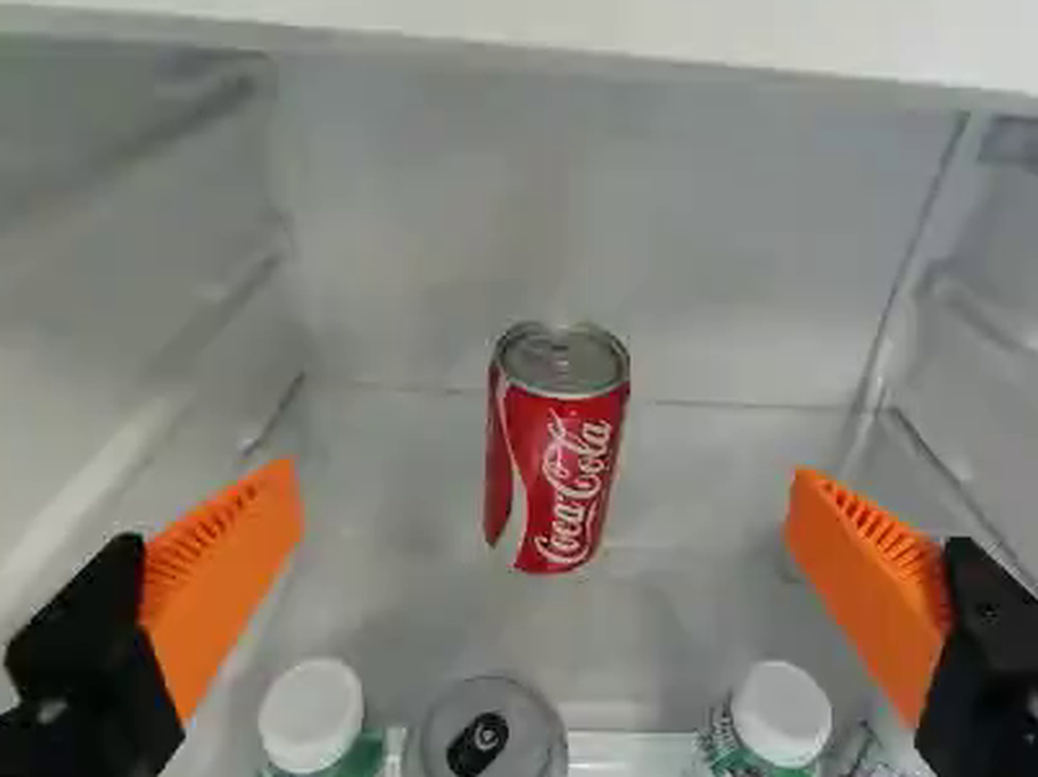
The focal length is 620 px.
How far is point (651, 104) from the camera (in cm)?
32.2
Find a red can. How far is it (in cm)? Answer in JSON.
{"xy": [559, 445], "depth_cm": 25.7}
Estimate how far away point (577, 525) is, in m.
0.271
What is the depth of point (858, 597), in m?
0.146
